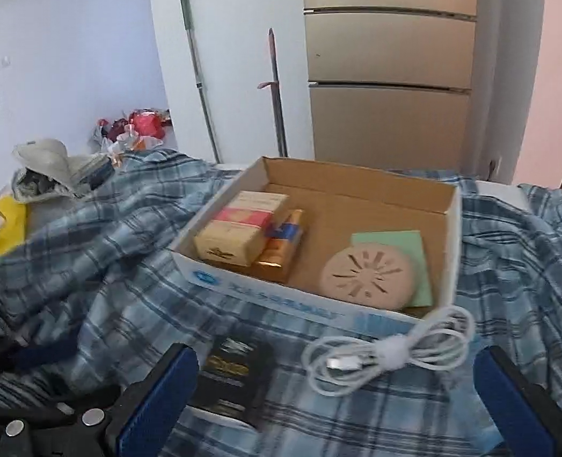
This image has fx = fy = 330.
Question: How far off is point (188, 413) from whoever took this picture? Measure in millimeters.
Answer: That's 208 mm.

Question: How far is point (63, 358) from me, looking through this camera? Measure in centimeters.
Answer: I'd estimate 24.4 cm.

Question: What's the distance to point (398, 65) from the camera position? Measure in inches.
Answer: The depth is 35.0 in.

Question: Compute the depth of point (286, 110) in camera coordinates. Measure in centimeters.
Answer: I'd say 162.0 cm.

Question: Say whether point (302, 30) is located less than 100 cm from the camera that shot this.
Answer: No

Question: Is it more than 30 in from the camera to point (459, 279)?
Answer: No

